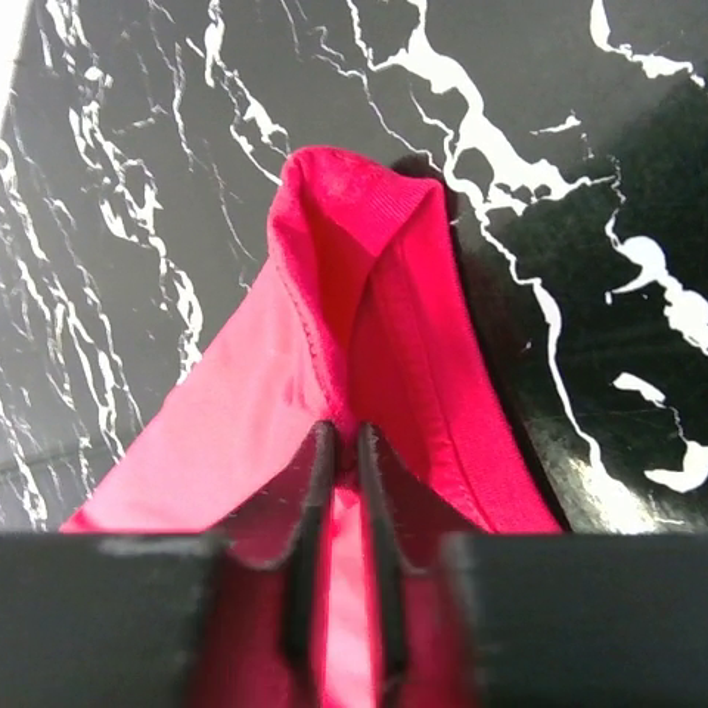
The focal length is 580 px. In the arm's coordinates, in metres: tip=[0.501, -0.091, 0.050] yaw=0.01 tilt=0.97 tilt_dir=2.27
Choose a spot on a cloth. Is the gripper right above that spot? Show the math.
Cloth: pixel (351, 332)
Where the gripper would land: (365, 428)
Error right in the image ≈ -0.009 m
Error up in the image ≈ 0.025 m
Image right, in the arm's axes = (cos(yaw), sin(yaw)) = (cos(0.01), sin(0.01)) = (1.000, 0.010)
Image up, in the arm's axes = (-sin(yaw), cos(yaw)) = (-0.010, 1.000)
Move = error right * image right + error up * image up = -0.009 * (1.000, 0.010) + 0.025 * (-0.010, 1.000) = (-0.009, 0.025) m
Goal = tip + move = (0.501, -0.091) + (-0.009, 0.025) = (0.492, -0.066) m
Length of the move = sqrt((-0.009)^2 + 0.025^2) = 0.027 m
Lined up (within 0.02 m)? 0.027 >= 0.02, so no
